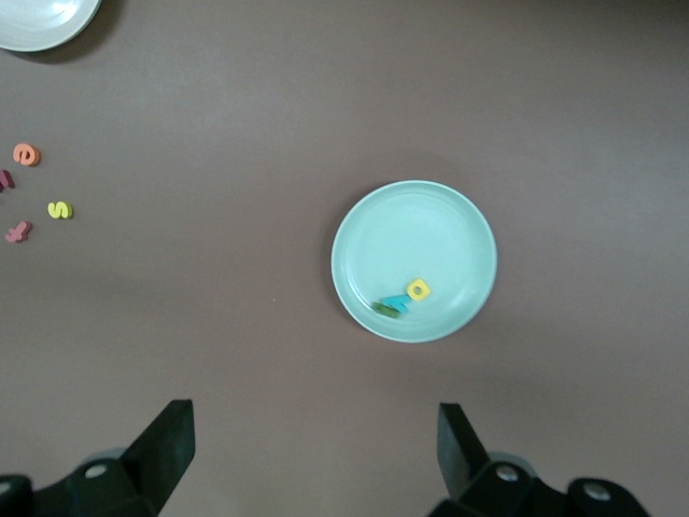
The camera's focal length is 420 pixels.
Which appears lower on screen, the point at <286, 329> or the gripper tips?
The gripper tips.
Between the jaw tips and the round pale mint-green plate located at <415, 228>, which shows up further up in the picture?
The round pale mint-green plate located at <415, 228>.
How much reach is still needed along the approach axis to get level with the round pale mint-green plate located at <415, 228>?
Approx. 35.8 cm.
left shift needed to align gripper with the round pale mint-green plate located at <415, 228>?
no
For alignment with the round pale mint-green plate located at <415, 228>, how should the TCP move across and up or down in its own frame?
9.8 cm right; 5.7 cm up.
